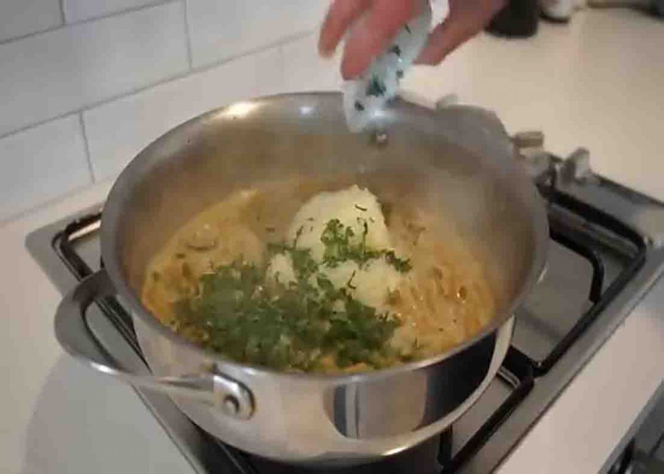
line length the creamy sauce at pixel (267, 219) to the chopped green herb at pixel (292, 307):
139 mm
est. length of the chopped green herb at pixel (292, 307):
139 mm
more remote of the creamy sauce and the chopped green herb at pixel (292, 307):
The creamy sauce
